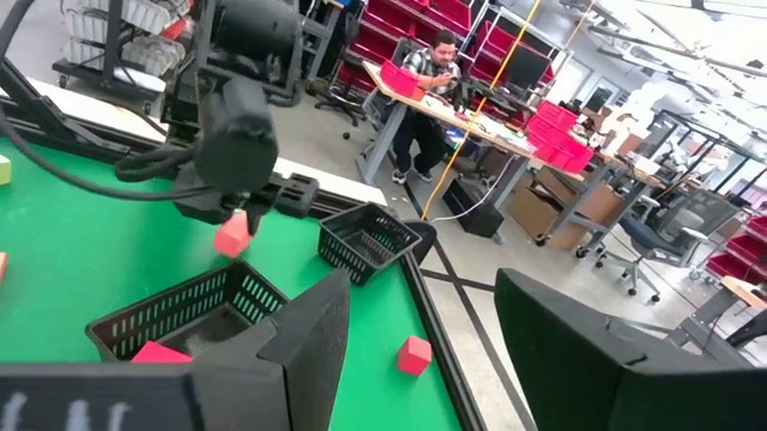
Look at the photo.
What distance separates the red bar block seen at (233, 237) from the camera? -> 0.46 metres.
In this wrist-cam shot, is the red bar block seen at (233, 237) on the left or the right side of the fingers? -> Left.
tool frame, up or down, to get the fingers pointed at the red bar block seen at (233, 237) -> Down.
